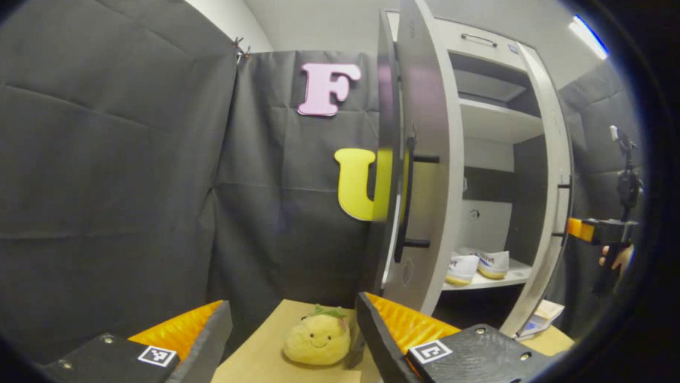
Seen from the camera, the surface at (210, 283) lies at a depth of 101 cm.
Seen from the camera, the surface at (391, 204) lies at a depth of 49 cm.
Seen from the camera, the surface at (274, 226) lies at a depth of 107 cm.
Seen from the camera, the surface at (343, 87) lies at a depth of 117 cm.
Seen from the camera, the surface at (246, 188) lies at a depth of 106 cm.
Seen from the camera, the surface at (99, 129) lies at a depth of 39 cm.
